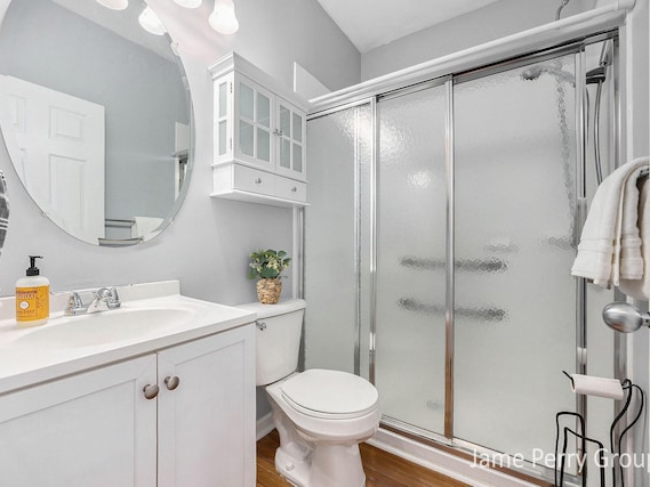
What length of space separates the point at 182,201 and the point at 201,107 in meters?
0.45

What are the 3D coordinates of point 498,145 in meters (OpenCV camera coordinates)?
(0.81, -0.46, 1.47)

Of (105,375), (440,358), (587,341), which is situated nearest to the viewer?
(105,375)

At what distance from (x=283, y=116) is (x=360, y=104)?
0.47 meters

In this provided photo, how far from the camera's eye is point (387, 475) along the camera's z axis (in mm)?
1438

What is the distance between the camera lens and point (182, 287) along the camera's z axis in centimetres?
130

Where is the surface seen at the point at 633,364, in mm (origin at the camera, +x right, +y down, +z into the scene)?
(1052, 414, 1095)

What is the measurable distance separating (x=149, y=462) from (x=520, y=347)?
4.82 ft

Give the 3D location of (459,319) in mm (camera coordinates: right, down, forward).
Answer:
(657, 375, 1535)

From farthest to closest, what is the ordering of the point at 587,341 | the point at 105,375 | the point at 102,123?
1. the point at 587,341
2. the point at 102,123
3. the point at 105,375

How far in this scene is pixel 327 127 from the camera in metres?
1.93

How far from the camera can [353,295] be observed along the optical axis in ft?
6.01

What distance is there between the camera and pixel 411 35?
7.98 ft

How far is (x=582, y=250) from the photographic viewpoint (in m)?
0.90

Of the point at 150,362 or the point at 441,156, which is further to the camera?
the point at 441,156

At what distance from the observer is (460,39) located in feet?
7.42

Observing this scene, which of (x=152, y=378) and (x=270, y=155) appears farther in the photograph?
(x=270, y=155)

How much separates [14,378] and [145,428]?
0.30m

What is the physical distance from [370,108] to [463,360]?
144 cm

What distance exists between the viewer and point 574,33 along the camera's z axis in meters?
1.26

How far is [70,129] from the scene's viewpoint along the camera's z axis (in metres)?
0.99

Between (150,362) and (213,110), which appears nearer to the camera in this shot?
(150,362)

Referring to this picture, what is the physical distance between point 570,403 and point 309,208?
159 centimetres
